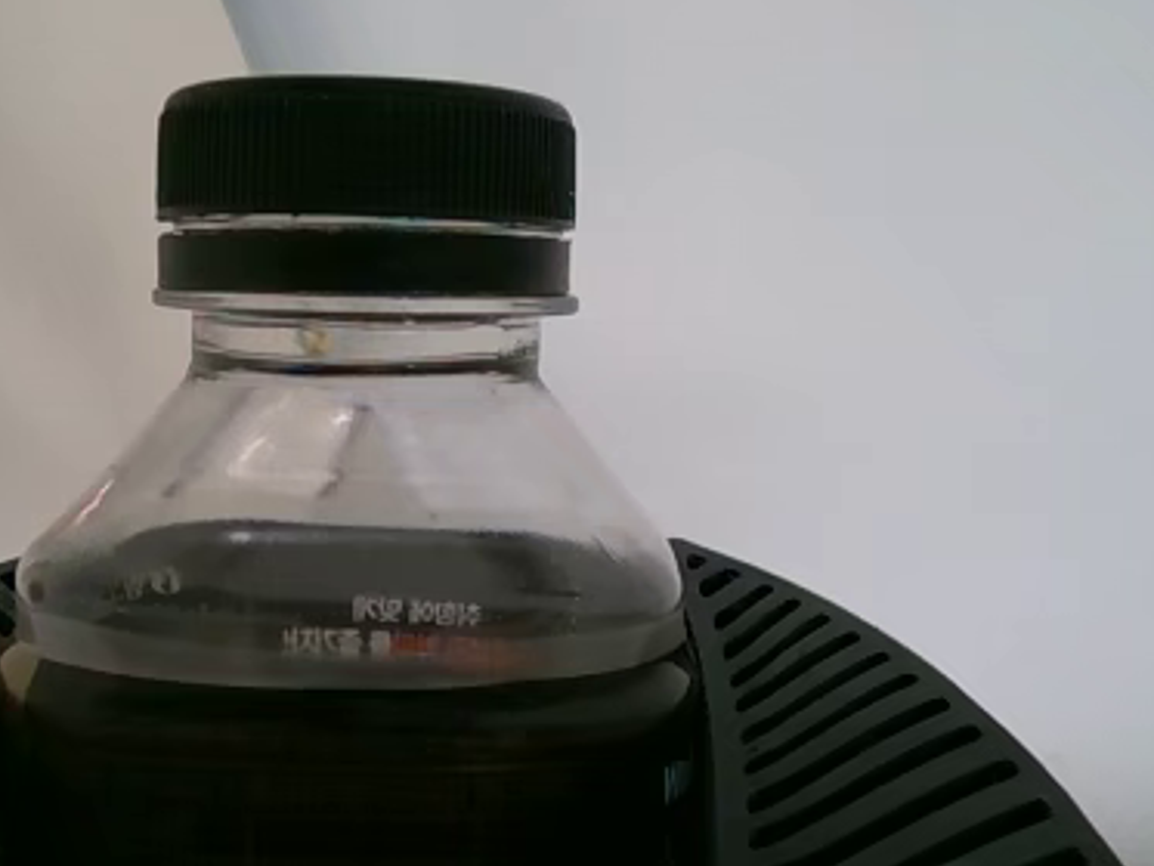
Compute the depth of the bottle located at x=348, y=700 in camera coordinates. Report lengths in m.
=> Estimated at 0.089 m.
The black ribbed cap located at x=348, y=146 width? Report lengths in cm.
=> Around 1.0 cm, I'd say.
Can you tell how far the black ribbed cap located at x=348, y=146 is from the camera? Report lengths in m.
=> Somewhere near 0.095 m.
